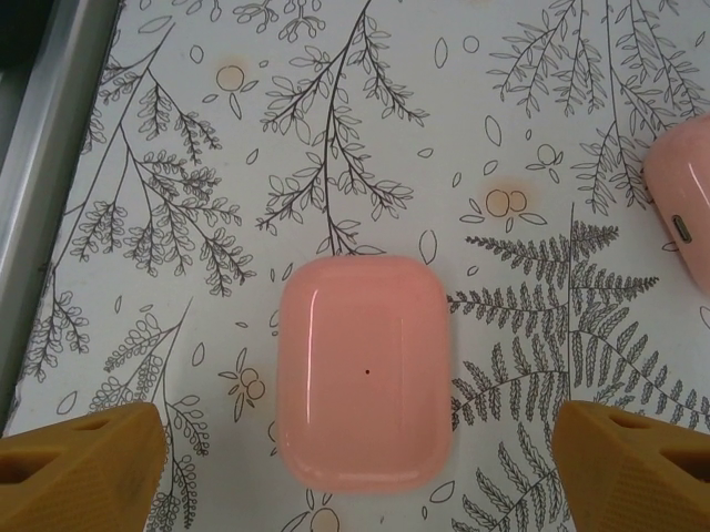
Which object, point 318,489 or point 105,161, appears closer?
point 318,489

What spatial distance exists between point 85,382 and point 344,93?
0.115m

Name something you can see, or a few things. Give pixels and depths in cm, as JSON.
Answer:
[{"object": "cloth", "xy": [533, 67], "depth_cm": 14.8}, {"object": "shut pink case", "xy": [366, 371], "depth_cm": 10.8}]

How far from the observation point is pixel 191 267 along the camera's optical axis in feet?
0.418

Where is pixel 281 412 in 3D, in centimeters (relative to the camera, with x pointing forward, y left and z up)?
(10.9, 1.9, -3.7)

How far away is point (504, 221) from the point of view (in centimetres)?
13.7

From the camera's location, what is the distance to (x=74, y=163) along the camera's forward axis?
0.431ft

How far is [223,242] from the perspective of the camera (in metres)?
0.130

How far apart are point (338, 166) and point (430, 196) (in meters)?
0.030

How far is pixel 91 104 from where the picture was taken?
135 mm

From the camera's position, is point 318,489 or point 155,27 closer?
point 318,489

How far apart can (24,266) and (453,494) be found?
13.8cm

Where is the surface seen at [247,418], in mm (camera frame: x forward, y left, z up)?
(121, 30, -43)

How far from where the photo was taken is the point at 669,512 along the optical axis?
61mm

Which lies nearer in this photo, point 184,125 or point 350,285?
point 350,285

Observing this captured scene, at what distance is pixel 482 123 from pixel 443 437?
0.320 feet

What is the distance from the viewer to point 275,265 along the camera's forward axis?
0.424ft

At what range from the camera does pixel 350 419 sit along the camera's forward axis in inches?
4.16
